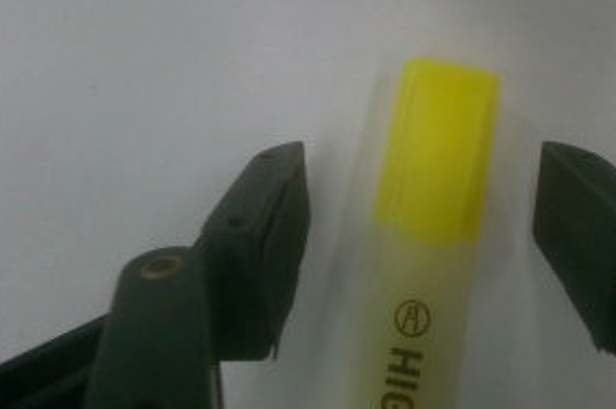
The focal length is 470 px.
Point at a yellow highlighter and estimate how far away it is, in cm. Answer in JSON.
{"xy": [410, 323], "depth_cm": 10.4}
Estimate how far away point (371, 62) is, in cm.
12.4
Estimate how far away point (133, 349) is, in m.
0.050
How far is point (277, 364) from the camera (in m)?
0.108
